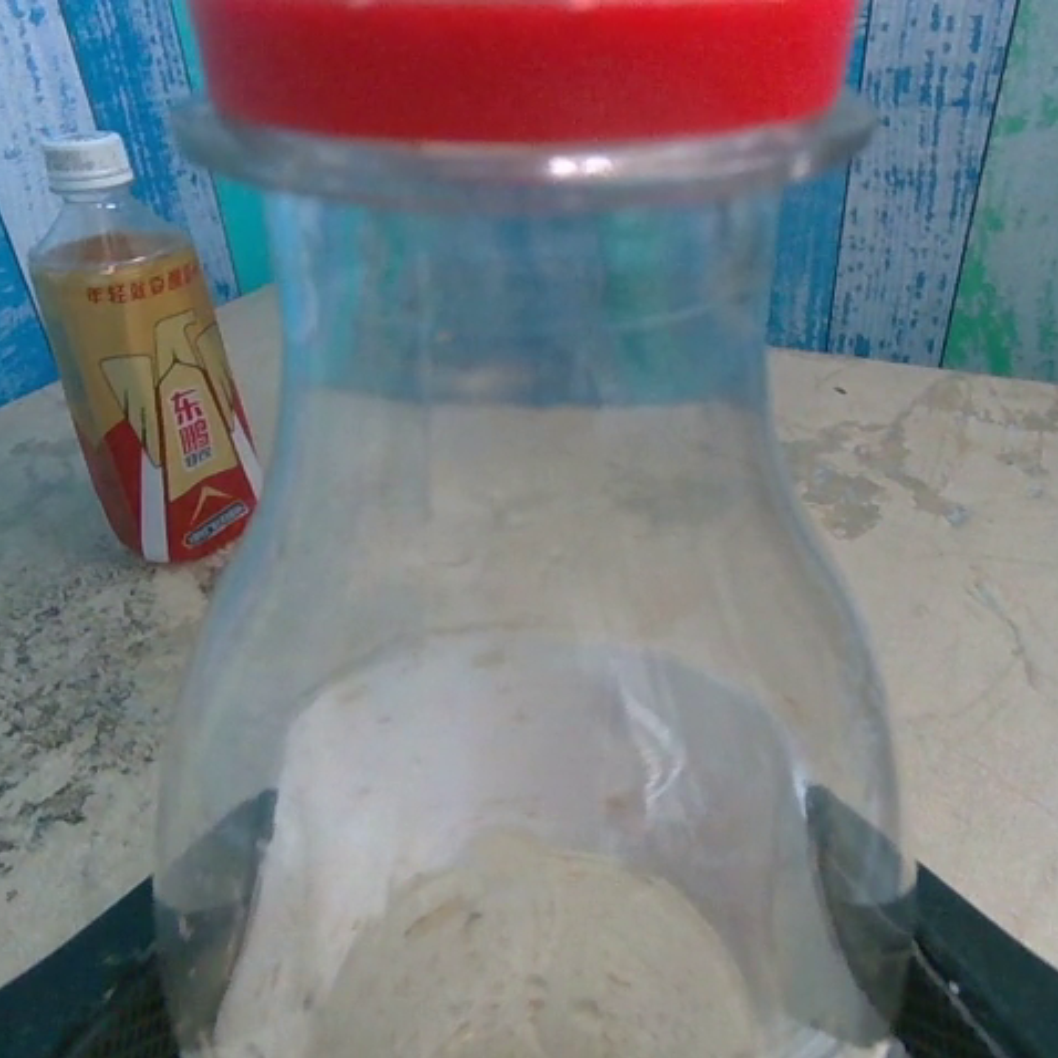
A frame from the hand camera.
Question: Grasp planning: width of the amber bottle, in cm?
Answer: 6.6

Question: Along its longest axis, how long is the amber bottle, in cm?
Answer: 18.2

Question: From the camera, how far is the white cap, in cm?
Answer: 33.1

